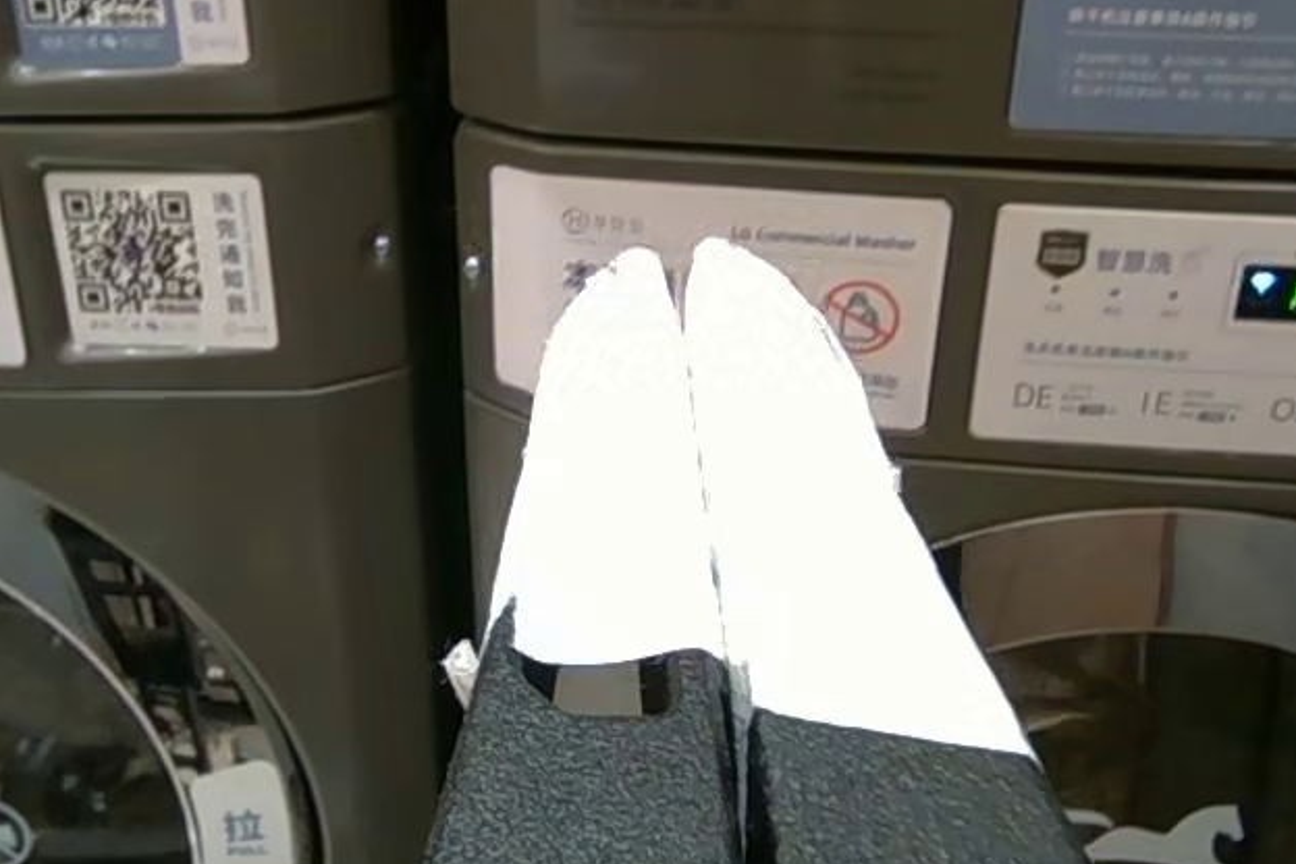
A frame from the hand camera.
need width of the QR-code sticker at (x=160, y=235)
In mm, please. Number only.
98
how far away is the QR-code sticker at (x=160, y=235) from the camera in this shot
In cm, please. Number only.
61.9
